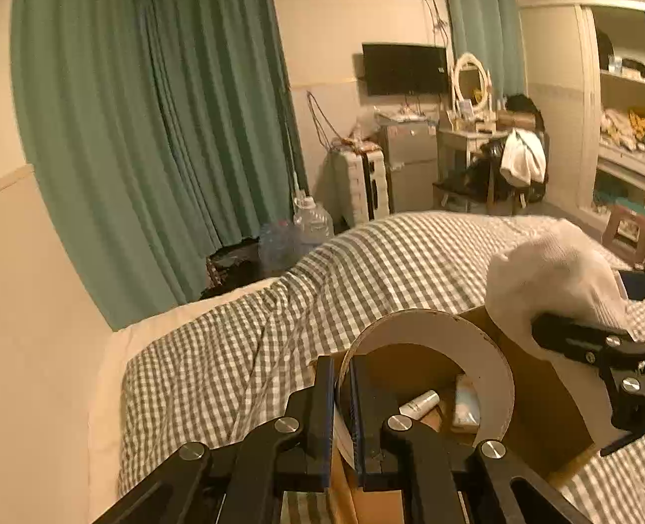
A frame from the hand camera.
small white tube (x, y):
<420, 403>
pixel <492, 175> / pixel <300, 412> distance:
1.7 m
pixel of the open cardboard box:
<544, 395>
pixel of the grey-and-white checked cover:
<350, 265>
